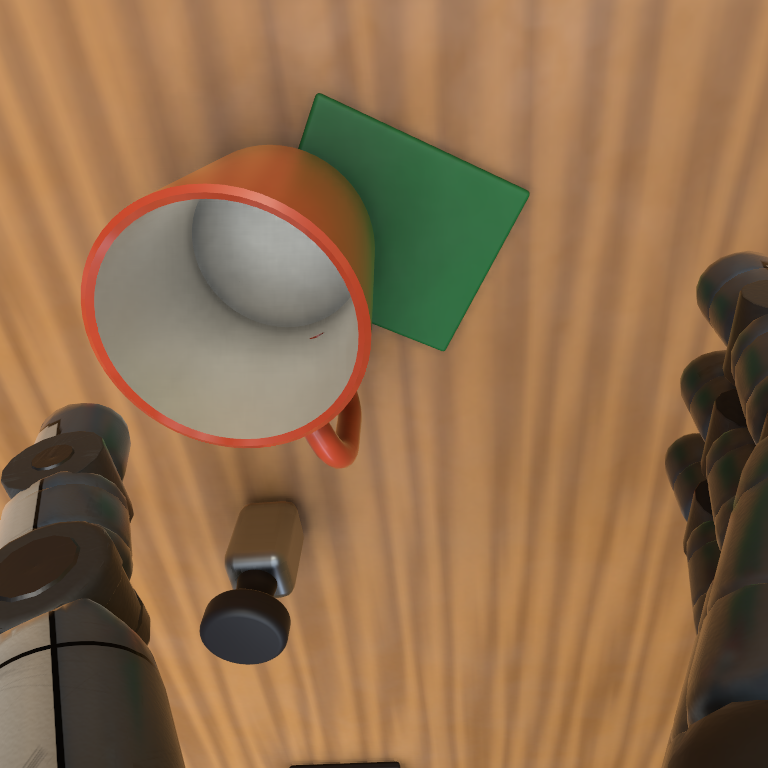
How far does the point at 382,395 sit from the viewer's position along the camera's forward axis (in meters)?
0.303

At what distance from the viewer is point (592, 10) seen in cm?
21.3

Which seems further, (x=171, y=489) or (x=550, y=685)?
(x=550, y=685)

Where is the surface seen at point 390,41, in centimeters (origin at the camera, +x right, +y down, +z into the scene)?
(0.3, -13.4, 22.0)

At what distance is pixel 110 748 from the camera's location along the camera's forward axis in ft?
0.205

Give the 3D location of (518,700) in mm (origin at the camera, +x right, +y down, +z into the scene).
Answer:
(107, 252, 445)

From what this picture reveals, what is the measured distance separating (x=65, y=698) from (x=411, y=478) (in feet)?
0.890

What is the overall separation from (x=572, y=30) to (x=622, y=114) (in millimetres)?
39

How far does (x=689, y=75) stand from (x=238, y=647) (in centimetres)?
32.5

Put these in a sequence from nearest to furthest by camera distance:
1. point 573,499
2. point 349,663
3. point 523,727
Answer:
1. point 573,499
2. point 349,663
3. point 523,727

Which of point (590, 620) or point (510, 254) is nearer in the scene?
point (510, 254)

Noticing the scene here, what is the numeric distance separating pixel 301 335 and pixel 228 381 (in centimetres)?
5.0

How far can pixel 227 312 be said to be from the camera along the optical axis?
10.34 inches

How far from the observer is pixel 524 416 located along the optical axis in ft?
1.010

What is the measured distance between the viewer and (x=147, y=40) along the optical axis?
221 millimetres

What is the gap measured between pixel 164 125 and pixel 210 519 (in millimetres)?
226

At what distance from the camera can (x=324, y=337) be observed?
0.249 metres

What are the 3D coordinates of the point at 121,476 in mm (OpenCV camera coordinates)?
(-60, 21, 128)

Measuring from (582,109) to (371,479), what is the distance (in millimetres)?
217

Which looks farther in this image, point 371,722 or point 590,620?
point 371,722

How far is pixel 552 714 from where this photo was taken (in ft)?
1.491

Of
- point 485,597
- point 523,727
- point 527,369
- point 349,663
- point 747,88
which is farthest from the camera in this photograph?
point 523,727

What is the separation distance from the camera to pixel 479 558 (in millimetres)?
365
